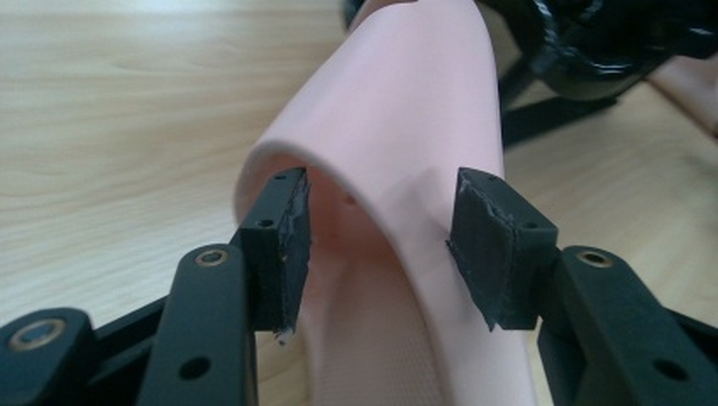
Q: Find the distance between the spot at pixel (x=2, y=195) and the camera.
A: Around 15.5 cm
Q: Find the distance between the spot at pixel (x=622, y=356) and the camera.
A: Around 5.2 cm
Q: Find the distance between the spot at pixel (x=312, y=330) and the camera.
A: Around 17.0 cm
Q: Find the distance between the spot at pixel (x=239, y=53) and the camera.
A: Around 23.9 cm
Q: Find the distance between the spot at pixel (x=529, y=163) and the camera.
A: Around 29.5 cm
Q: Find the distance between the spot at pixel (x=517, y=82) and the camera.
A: Around 18.9 cm
